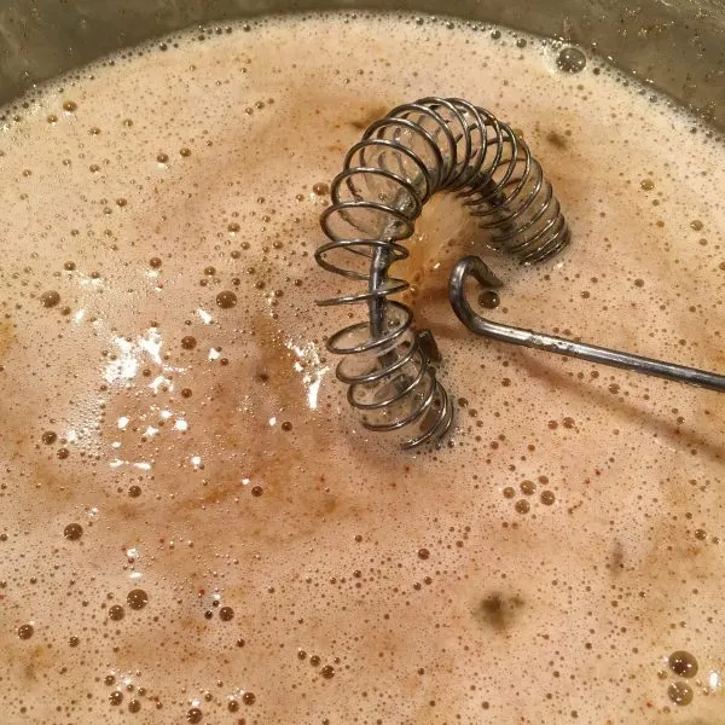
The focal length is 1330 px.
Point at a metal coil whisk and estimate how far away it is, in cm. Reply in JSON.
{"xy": [390, 219], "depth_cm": 24.2}
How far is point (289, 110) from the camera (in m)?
0.289
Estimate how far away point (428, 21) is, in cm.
29.9
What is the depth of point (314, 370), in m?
0.266
